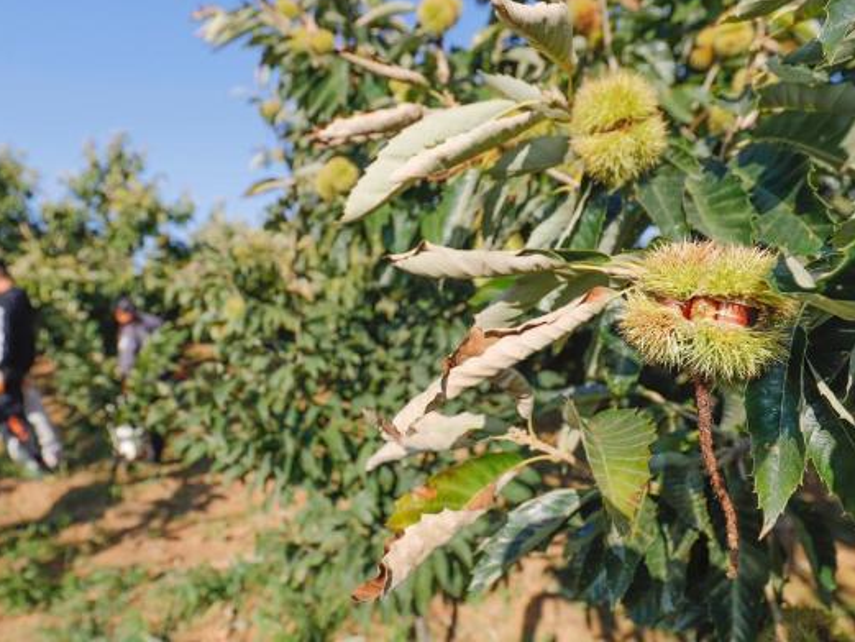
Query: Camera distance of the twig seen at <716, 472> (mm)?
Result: 370 millimeters
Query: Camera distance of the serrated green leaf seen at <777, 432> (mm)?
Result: 392 millimeters
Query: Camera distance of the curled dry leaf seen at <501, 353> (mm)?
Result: 396 millimeters
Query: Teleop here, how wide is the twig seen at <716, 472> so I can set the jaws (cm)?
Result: 0.7 centimeters
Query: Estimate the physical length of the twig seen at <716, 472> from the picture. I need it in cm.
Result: 10.1 centimeters
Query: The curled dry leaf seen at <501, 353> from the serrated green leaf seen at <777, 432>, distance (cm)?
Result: 14.8 centimeters
